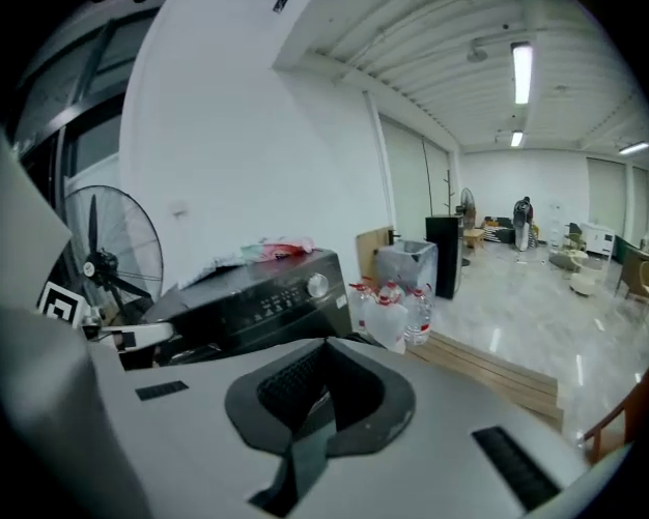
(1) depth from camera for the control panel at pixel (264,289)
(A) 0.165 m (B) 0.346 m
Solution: B
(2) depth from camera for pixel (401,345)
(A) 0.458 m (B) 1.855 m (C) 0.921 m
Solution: C
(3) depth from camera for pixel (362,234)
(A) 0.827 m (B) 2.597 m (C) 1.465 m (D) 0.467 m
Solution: C
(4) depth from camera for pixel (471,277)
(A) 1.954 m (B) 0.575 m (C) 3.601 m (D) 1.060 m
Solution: A
